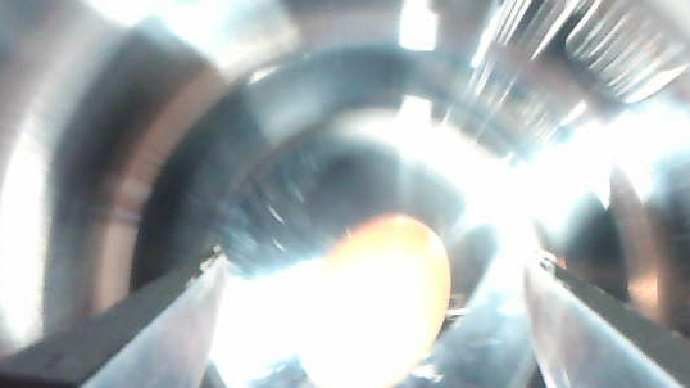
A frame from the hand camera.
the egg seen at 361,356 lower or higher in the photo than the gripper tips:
Lower.
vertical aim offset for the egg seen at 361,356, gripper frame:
Down by 8.2 centimetres.
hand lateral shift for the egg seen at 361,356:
Left by 0.8 centimetres.
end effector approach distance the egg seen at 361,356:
6.5 centimetres.
